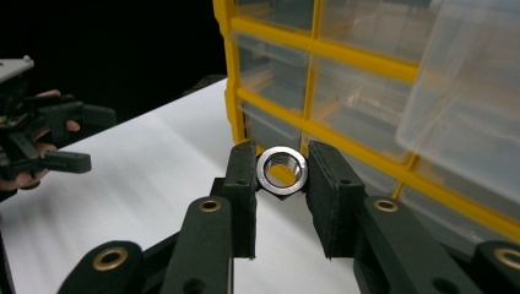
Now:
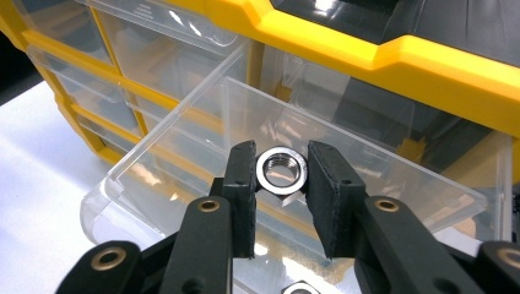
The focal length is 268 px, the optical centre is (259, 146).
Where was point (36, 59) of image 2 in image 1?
[229, 43]
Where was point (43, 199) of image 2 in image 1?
[188, 172]
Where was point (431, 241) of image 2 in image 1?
on the gripper
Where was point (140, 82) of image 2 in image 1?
[333, 42]
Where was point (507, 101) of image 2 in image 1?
out of view
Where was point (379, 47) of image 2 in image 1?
out of view
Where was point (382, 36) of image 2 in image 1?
out of view
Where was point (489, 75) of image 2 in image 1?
out of view
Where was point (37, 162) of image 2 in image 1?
[187, 144]
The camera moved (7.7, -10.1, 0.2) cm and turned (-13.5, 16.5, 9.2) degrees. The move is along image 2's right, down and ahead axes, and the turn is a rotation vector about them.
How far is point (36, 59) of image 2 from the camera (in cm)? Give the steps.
Match in image 1: (229, 43)
Lens distortion: small
Without the rotation = (229, 43) rotated by (13.5, -16.5, -9.2) degrees = (109, -38)
Shift in y = -38 - 59 = -97 px
Pixels from centre = -38 - 146 = -184 px
Depth = (focal length * move down - pixels from centre * move ahead) / shift = (268 * (-10.1) - (-184) * 0.2) / (-97) = (-2706.8 - (-36.8)) / (-97) = -2670 / (-97) = 27.5 cm
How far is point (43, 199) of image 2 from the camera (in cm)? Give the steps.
Match in image 1: (188, 172)
Lens distortion: small
Without the rotation = (188, 172) rotated by (13.5, -16.5, -9.2) degrees = (97, 127)
Shift in y = 127 - 199 = -72 px
Pixels from centre = 127 - 146 = -19 px
Depth = (focal length * move down - pixels from centre * move ahead) / shift = (268 * (-10.1) - (-19) * 0.2) / (-72) = (-2706.8 - (-3.8)) / (-72) = -2703 / (-72) = 37.5 cm
